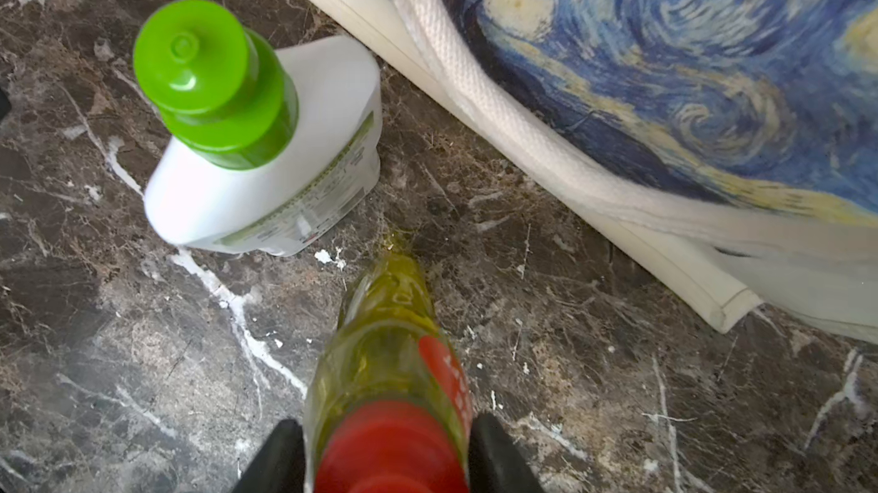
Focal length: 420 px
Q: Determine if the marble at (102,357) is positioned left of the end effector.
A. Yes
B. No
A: A
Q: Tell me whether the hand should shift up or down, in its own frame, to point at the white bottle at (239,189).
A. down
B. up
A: B
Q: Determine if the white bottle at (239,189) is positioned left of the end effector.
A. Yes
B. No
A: A
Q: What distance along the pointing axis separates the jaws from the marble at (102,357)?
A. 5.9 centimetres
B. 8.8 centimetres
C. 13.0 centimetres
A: C
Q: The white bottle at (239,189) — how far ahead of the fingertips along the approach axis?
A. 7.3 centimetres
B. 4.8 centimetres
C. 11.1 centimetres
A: B
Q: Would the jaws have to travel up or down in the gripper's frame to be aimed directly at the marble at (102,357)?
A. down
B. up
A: A
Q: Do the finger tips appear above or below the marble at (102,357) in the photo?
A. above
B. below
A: B
